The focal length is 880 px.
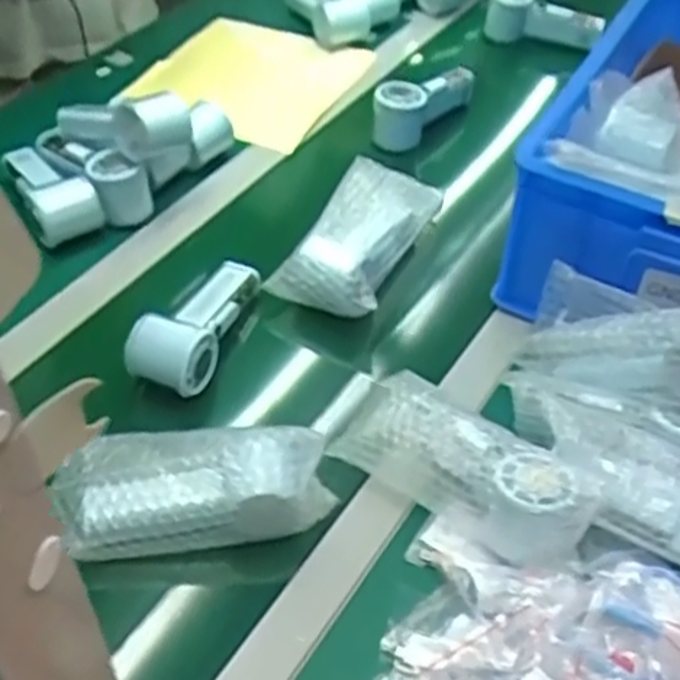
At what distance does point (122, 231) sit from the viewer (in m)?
0.87

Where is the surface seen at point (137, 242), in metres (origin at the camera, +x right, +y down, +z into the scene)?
(-0.227, -0.108, 0.989)

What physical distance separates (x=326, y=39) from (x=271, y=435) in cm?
67.2

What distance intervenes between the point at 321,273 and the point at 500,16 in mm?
579

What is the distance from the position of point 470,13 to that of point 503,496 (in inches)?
31.67

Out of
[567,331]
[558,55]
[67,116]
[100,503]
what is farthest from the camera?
[558,55]

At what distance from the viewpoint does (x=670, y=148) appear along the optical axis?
2.471 ft

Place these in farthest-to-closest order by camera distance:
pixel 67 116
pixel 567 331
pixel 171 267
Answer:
1. pixel 171 267
2. pixel 67 116
3. pixel 567 331

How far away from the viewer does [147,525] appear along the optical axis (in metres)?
0.60

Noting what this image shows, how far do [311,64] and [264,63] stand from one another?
0.246ft

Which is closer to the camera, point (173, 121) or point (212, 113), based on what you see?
point (173, 121)

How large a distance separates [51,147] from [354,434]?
1.559 feet

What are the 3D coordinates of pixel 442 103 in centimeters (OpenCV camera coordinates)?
(11.8, -27.1, 101.5)

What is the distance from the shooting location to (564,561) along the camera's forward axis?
1.943 ft

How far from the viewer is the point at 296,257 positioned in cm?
78.4

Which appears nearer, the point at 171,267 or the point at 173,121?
the point at 173,121

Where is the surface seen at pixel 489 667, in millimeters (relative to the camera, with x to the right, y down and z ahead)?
(93, 205, 542)

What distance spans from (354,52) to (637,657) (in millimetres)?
809

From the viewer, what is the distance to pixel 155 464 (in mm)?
624

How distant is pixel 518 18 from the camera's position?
115.1 cm

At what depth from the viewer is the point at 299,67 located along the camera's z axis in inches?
46.37

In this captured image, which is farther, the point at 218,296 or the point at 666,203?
the point at 218,296

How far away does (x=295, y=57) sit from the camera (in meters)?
1.17
